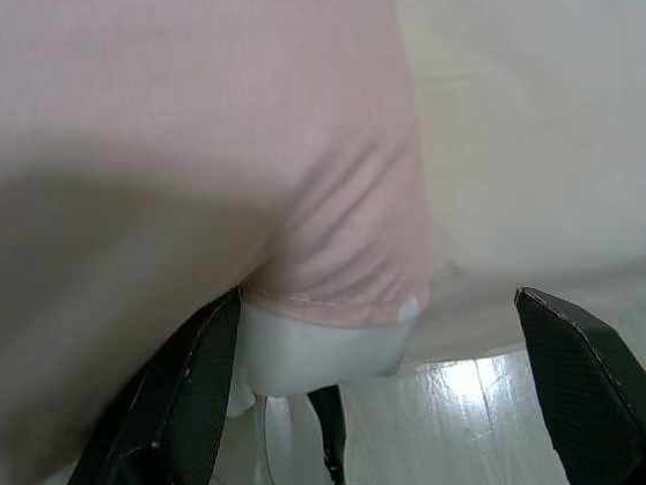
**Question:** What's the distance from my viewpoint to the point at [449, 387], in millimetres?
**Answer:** Approx. 719 millimetres

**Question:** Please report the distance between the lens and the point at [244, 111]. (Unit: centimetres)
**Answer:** Approx. 7.2 centimetres

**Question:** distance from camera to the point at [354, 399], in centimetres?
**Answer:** Approx. 72.2 centimetres

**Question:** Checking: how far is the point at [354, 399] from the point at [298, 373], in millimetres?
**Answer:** Approx. 649 millimetres

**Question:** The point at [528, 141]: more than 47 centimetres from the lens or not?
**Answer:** No

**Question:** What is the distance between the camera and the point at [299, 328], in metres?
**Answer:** Approx. 0.103 metres

